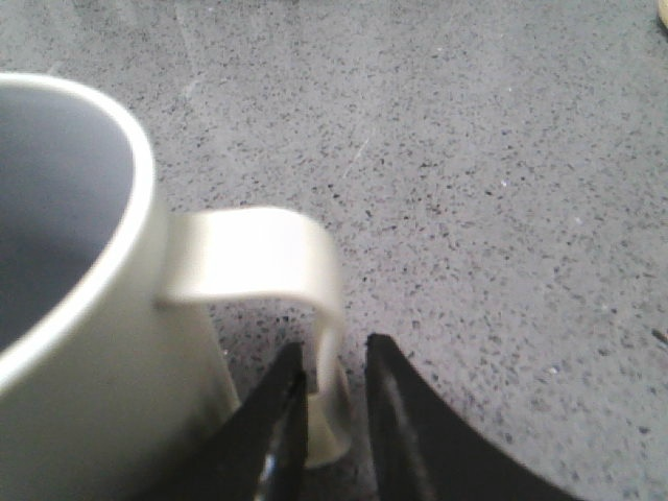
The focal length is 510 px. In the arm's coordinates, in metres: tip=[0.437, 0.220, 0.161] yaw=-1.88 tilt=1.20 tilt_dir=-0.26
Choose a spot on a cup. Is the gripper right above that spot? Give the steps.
Cup: pixel (117, 383)
Going straight down, the gripper lands at: (341, 378)
Gap right in the image ≈ -0.018 m
Gap up in the image ≈ -0.034 m
Image right, in the arm's axes = (cos(yaw), sin(yaw)) = (cos(-1.88), sin(-1.88)) = (-0.304, -0.953)
Image up, in the arm's axes = (-sin(yaw), cos(yaw)) = (0.953, -0.304)
Move = gap right · image right + gap up · image up = -0.018 · (-0.304, -0.953) + (-0.034) · (0.953, -0.304) = (-0.027, 0.027) m
New position = tip + move = (0.437, 0.220) + (-0.027, 0.027) = (0.410, 0.247) m
Distance to move = √((-0.027)² + 0.027²) = 0.038 m
Lined up (within 0.02 m)? 0.038 ≥ 0.02, so no
